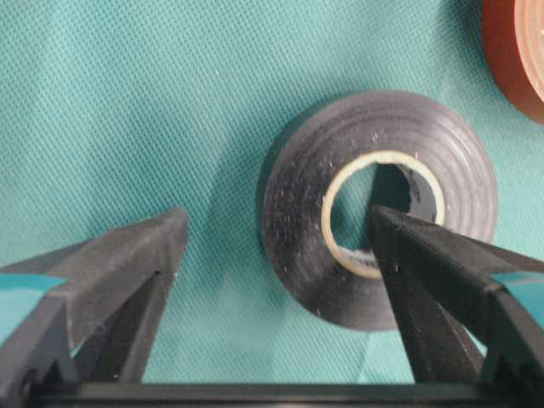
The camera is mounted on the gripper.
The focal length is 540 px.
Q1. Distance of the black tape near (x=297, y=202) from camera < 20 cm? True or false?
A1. True

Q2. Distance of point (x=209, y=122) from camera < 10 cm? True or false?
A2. False

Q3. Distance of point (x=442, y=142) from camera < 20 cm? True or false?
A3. True

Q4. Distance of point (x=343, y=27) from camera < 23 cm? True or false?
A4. True

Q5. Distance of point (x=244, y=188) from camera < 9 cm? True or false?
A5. False

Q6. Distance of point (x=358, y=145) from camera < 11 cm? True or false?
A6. False

